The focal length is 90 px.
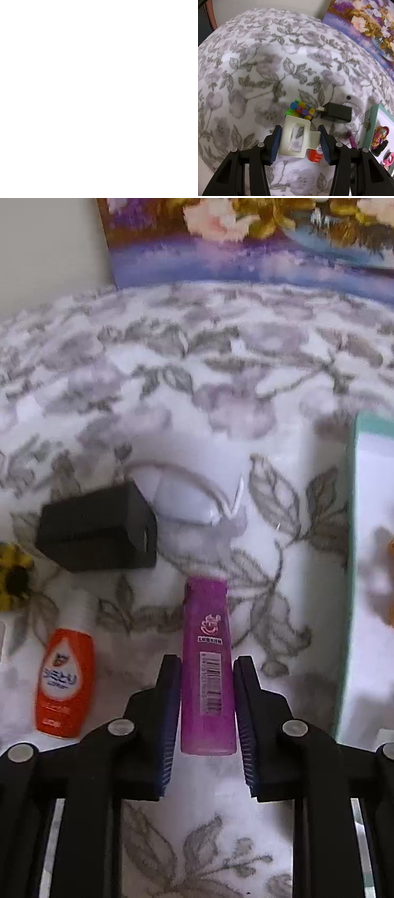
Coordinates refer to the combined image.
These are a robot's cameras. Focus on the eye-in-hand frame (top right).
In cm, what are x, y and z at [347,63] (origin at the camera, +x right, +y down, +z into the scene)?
(15.4, -10.7, 23.7)

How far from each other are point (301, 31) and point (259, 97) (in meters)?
0.261

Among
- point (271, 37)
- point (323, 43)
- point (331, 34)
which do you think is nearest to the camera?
point (271, 37)

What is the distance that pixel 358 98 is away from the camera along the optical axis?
15.5 cm

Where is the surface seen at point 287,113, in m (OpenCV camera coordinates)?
(-0.014, 0.026, 0.150)

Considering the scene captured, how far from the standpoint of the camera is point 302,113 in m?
0.143

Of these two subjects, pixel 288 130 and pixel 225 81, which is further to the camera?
pixel 225 81

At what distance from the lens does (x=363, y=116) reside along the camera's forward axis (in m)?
0.194

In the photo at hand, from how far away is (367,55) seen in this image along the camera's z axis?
0.287m

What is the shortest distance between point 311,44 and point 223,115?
295mm

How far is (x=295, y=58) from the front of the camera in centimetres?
21.6

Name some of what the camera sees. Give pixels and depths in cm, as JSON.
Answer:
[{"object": "multicoloured block toy", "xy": [301, 110], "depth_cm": 14.6}]

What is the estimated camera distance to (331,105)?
151 mm

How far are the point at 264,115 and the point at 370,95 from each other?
29.7cm

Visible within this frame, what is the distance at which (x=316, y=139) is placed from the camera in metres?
0.102

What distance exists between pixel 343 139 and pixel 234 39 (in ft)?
1.471

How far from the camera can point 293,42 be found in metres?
0.236

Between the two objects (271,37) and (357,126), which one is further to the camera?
(271,37)
